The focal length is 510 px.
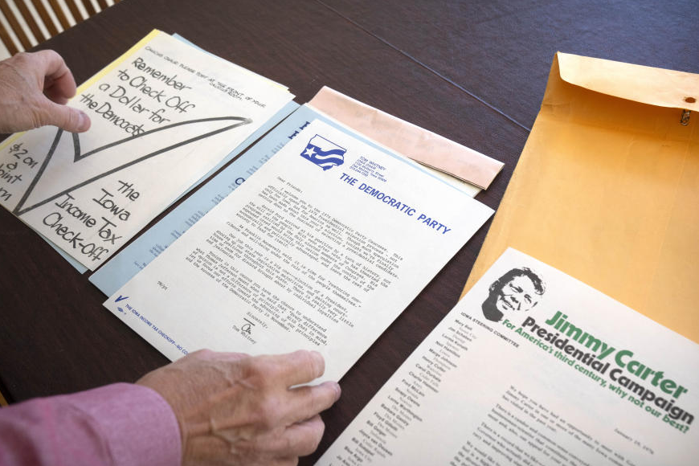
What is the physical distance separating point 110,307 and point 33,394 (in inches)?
4.6

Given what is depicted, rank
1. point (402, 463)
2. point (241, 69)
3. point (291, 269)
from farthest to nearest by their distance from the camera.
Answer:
1. point (241, 69)
2. point (291, 269)
3. point (402, 463)

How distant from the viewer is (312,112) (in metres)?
0.75

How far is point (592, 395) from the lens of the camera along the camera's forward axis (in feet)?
1.61

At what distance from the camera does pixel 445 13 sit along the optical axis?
85 cm

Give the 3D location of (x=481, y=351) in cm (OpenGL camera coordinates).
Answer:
(14, -12, -53)

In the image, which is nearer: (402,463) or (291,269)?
(402,463)

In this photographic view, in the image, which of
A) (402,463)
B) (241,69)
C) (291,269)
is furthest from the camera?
(241,69)

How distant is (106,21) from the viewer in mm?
902

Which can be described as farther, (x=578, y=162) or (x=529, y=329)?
(x=578, y=162)

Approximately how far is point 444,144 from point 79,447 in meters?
0.54

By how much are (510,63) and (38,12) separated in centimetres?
102

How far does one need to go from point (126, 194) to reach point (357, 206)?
32 cm

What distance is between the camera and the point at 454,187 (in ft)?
2.14

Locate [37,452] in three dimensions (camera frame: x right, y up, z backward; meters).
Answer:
(-0.24, -0.17, -0.38)

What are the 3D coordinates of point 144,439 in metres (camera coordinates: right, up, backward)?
(-0.17, -0.18, -0.43)

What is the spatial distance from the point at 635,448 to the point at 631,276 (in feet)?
0.59

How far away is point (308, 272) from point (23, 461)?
32 cm

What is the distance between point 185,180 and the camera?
694 mm

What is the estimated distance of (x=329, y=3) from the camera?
884 millimetres

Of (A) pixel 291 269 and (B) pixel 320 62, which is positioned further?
(B) pixel 320 62

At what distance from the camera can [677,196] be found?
1.99 ft

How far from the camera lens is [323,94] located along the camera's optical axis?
77 cm
